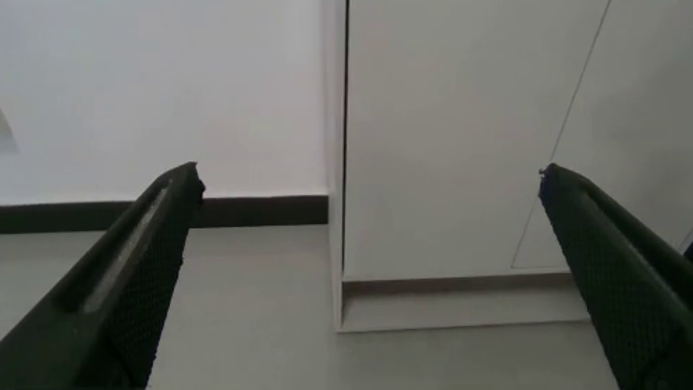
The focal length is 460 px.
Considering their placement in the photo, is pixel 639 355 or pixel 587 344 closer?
pixel 639 355

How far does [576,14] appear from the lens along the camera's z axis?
14.41 inches

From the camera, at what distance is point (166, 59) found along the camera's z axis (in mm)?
576

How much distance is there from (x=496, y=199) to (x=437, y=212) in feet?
0.21

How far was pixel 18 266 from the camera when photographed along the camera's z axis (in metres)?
0.67

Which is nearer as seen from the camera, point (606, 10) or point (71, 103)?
point (606, 10)

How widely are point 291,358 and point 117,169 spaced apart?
1.243ft

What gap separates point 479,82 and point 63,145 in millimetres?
574

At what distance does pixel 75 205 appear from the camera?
0.69 m

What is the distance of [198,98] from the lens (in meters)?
0.61

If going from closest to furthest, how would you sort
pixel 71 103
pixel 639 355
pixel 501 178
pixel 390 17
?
pixel 639 355
pixel 390 17
pixel 501 178
pixel 71 103

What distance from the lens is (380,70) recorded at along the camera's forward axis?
374 mm

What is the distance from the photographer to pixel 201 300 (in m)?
0.64

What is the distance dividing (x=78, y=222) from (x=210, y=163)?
24.2 cm

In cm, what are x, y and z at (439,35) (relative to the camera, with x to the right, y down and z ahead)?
(7.3, -12.8, 36.2)

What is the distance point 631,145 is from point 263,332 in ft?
1.59

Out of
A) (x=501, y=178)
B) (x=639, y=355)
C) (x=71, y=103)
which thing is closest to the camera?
(x=639, y=355)

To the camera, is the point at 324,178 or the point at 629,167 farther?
the point at 324,178

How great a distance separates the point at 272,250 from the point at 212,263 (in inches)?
3.64

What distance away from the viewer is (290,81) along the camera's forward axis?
61.1cm

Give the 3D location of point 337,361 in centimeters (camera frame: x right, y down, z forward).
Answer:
(-1.3, 21.5, 58.2)

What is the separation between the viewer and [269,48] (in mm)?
580

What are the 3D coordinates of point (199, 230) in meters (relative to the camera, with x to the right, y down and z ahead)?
(-0.238, 0.057, 0.723)
